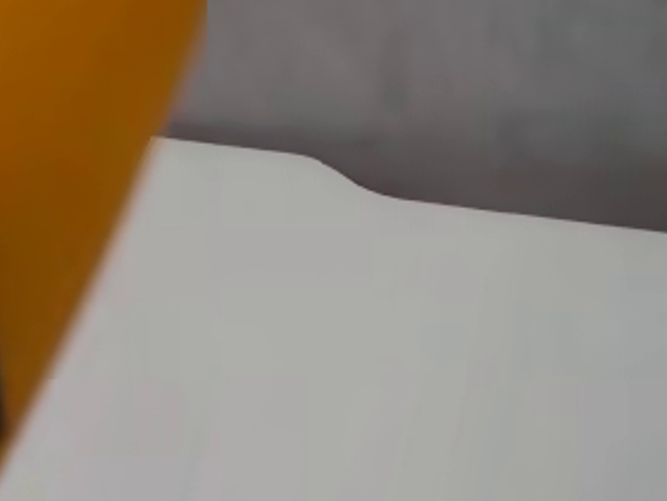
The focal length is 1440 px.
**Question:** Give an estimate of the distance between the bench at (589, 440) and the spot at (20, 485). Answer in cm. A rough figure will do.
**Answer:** 17 centimetres

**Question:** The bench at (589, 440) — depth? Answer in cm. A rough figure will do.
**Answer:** 43 centimetres

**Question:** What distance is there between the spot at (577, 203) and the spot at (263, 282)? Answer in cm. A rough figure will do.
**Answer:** 12 centimetres

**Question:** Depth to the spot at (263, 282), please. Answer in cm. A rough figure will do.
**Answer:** 51 centimetres

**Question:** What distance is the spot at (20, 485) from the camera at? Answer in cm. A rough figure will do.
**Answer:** 44 centimetres

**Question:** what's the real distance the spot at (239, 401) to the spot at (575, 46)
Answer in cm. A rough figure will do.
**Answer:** 17 centimetres

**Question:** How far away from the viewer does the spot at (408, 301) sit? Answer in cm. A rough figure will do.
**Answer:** 49 centimetres

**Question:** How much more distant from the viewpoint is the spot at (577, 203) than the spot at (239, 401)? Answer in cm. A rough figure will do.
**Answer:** 9 centimetres

